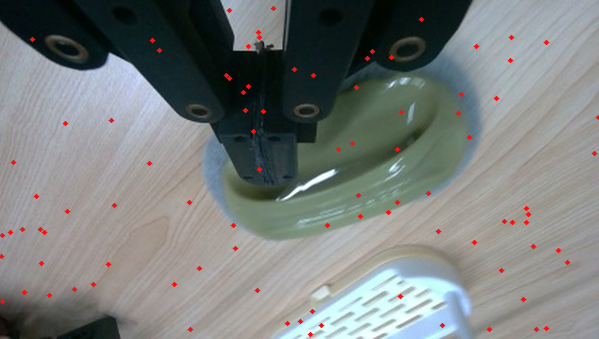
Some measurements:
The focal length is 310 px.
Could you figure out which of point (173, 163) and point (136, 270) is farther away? point (136, 270)
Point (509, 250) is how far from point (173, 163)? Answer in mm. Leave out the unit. 223
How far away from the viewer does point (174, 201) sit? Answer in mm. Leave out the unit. 197
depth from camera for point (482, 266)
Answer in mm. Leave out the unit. 210
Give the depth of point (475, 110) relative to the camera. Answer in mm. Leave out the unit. 157
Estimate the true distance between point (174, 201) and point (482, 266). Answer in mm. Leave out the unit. 212
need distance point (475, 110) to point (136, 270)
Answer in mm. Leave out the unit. 251
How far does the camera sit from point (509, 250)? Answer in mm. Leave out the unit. 201
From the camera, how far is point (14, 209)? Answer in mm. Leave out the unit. 210
